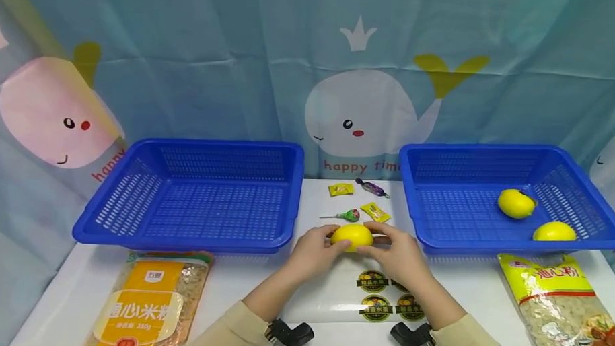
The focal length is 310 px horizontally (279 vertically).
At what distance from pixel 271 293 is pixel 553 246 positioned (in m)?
0.504

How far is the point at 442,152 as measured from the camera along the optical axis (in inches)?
25.39

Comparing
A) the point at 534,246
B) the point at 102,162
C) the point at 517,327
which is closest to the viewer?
the point at 517,327

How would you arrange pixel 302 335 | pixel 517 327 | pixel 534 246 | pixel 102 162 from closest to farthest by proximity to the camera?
pixel 302 335
pixel 517 327
pixel 534 246
pixel 102 162

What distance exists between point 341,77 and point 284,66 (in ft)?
0.313

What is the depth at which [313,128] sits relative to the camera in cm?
61.7

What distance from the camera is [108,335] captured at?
46.0 cm

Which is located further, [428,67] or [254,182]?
[254,182]

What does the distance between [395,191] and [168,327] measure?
50.3cm

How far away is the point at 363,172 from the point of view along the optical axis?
0.699 metres

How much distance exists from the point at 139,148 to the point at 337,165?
0.408m

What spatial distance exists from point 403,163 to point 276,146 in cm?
25.4

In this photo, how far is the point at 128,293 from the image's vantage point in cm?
49.9

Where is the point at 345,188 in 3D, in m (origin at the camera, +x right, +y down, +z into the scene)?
(0.084, 0.038, 0.678)

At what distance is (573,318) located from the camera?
42.4 centimetres

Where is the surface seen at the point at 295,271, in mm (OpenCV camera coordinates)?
(-16, 154, 434)

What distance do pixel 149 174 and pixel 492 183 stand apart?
2.470ft

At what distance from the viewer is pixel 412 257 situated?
1.472ft

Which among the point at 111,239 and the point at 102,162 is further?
the point at 102,162

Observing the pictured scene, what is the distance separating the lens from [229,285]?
55.3 centimetres

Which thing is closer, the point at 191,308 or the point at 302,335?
the point at 302,335

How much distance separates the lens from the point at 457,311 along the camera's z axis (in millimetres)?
397

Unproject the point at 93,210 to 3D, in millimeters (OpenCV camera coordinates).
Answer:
(-355, 71, 553)
